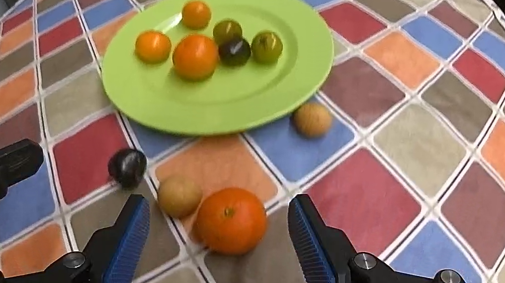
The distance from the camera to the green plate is 24.9 cm.
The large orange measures 4.1 cm across.
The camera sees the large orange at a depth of 16.3 cm.
